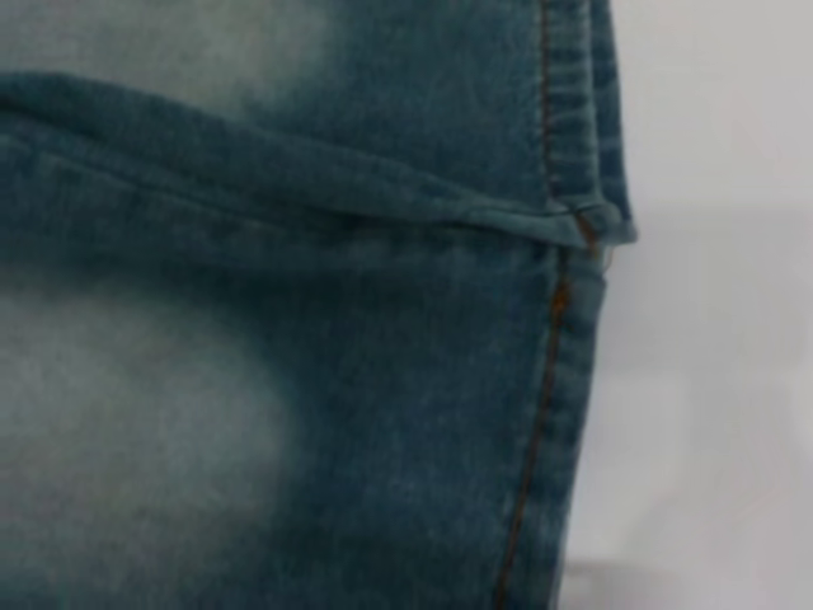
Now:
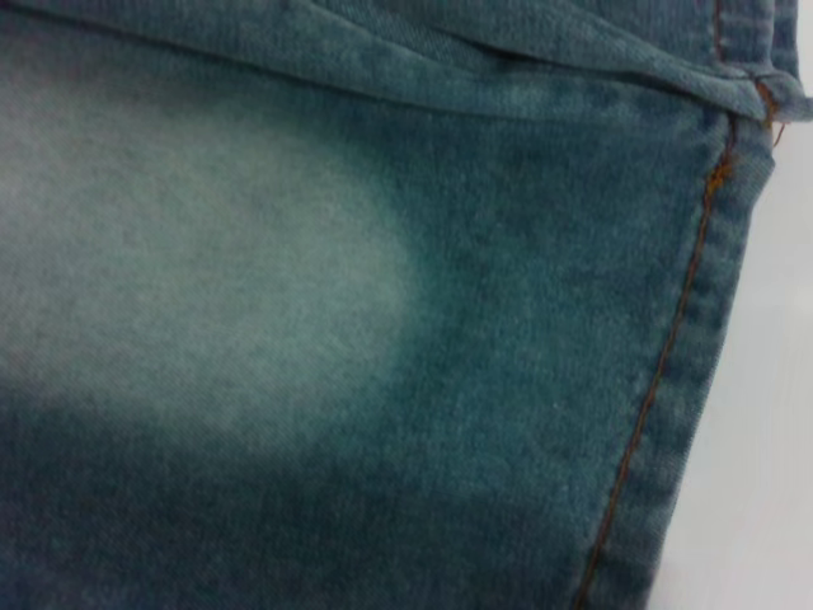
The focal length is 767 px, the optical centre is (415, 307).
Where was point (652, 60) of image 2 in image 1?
[471, 210]
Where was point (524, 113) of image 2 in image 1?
[369, 266]
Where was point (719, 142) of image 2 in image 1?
[552, 272]
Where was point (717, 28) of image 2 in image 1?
[547, 167]
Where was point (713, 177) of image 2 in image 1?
[555, 301]
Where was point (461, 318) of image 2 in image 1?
[333, 458]
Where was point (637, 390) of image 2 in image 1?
[505, 511]
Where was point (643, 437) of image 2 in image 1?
[513, 556]
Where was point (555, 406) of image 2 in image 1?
[428, 533]
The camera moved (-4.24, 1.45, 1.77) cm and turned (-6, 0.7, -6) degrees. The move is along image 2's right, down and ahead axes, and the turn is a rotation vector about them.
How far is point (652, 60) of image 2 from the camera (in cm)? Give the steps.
In image 1: (471, 210)
Lens distortion: small
With the camera's turn undone = (471, 210) rotated by (6, -0.7, 6) degrees = (477, 133)
Parallax in x = 477 - 652 = -175 px
Pixels from centre = 477 - 415 = 62 px
Depth = (focal length · move right - pixels from centre · move ahead) / parallax = (767 · (-4.24) - 62 · 1.77) / (-175) = (-3252.08 - 109.74) / (-175) = -3361.82 / (-175) = 19.2 cm
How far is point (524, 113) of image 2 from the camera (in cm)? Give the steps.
In image 1: (369, 266)
Lens distortion: small
With the camera's turn undone = (369, 266) rotated by (6, -0.7, 6) degrees = (368, 180)
Parallax in x = 368 - 524 = -156 px
Pixels from centre = 368 - 415 = -47 px
Depth = (focal length · move right - pixels from centre · move ahead) / parallax = (767 · (-4.24) - (-47) · 1.77) / (-156) = (-3252.08 - (-83.19)) / (-156) = -3168.89 / (-156) = 20.3 cm
